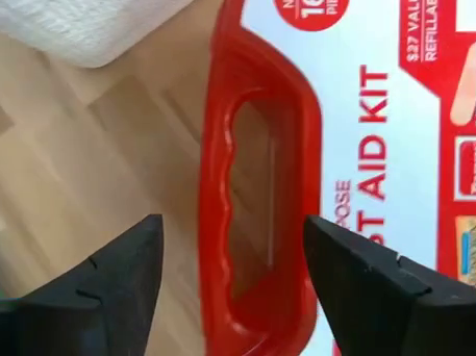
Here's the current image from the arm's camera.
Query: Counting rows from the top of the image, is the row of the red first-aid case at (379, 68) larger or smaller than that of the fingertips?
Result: smaller
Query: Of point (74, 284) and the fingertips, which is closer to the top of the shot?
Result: the fingertips
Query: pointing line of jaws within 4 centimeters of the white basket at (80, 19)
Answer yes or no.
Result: no
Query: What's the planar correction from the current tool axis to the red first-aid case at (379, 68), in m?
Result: 0.056 meters right / 0.046 meters up
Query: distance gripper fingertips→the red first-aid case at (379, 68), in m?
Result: 0.083 meters
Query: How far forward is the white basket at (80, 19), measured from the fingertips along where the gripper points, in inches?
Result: 2.5 inches
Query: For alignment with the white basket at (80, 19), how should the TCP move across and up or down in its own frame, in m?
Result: 0.065 meters left / 0.064 meters up
